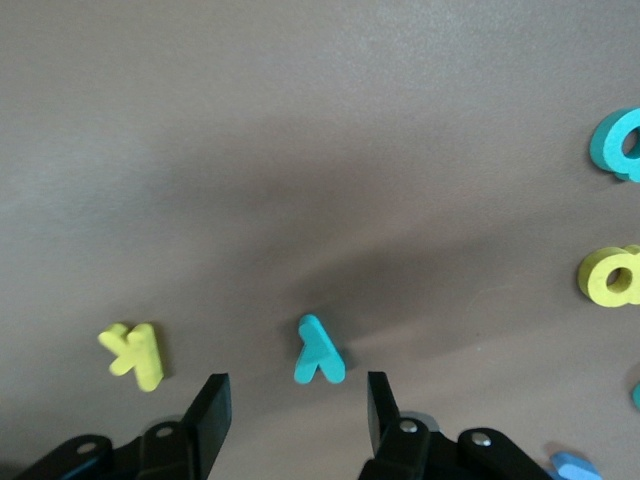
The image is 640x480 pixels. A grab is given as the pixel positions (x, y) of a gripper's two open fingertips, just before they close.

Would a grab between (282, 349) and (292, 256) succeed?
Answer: No

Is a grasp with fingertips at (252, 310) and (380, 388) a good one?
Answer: Yes

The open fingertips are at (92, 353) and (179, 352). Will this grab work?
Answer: Yes

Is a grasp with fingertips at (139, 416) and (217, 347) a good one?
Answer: No

